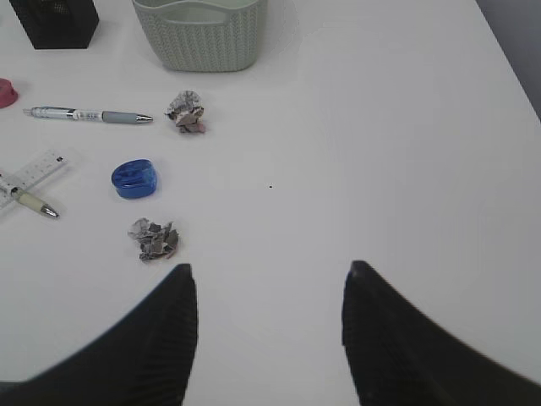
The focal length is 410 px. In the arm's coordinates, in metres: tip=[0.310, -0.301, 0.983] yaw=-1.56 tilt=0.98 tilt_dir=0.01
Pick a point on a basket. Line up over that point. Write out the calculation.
Basket: at (201, 32)
Where the gripper would land: (263, 380)
Error right in the image ~ -0.068 m
Error up in the image ~ 0.353 m
Image right, in the arm's axes = (cos(yaw), sin(yaw)) = (cos(-1.56), sin(-1.56)) = (0.011, -1.000)
Image up, in the arm's axes = (-sin(yaw), cos(yaw)) = (1.000, 0.011)
Move = error right * image right + error up * image up = -0.068 * (0.011, -1.000) + 0.353 * (1.000, 0.011) = (0.352, 0.072) m
Goal = tip + move = (0.310, -0.301) + (0.352, 0.072) = (0.662, -0.229) m
Length of the move = sqrt(0.352**2 + 0.072**2) = 0.359 m
Already lined up (within 0.02 m)? 0.359 >= 0.02, so no
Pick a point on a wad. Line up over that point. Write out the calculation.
Wad: at (154, 239)
Where the gripper would land: (263, 380)
Error right in the image ~ -0.095 m
Error up in the image ~ 0.111 m
Image right, in the arm's axes = (cos(yaw), sin(yaw)) = (cos(-1.56), sin(-1.56)) = (0.011, -1.000)
Image up, in the arm's axes = (-sin(yaw), cos(yaw)) = (1.000, 0.011)
Move = error right * image right + error up * image up = -0.095 * (0.011, -1.000) + 0.111 * (1.000, 0.011) = (0.110, 0.096) m
Goal = tip + move = (0.310, -0.301) + (0.110, 0.096) = (0.420, -0.205) m
Length of the move = sqrt(0.110**2 + 0.096**2) = 0.146 m
Already lined up (within 0.02 m)? 0.146 >= 0.02, so no
